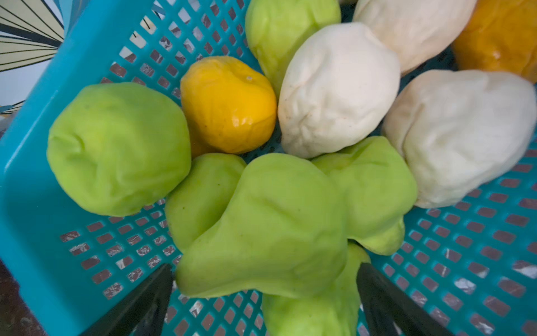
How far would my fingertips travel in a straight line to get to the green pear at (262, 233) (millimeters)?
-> 29 millimeters
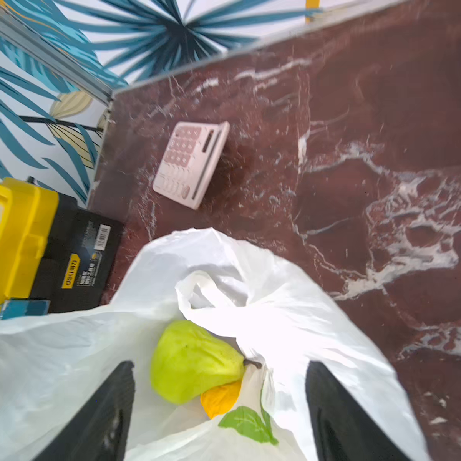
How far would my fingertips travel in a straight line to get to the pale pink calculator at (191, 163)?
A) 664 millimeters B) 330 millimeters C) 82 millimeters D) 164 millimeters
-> B
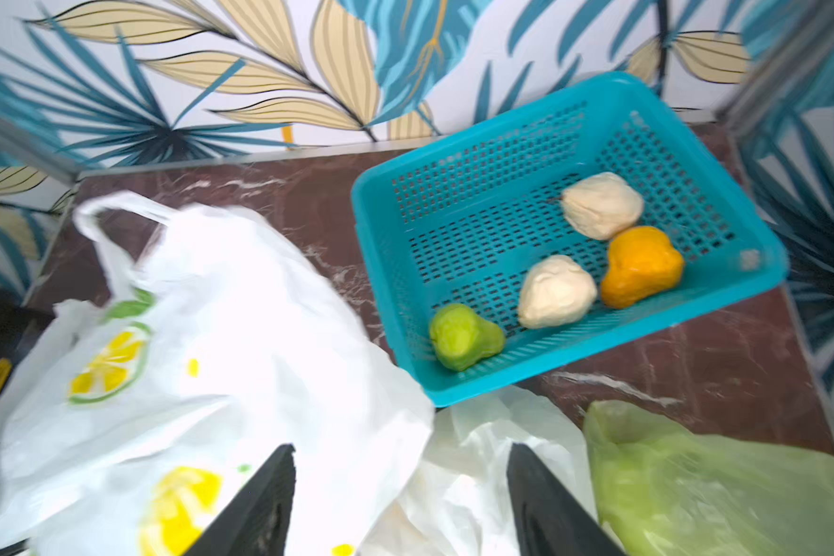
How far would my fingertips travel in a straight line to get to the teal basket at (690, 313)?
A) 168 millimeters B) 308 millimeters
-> B
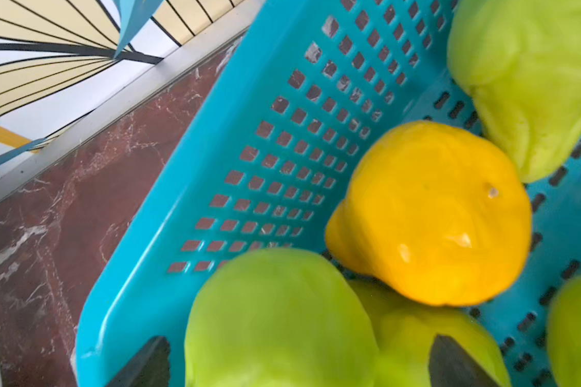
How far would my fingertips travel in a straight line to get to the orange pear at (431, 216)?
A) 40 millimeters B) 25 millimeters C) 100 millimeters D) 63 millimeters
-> D
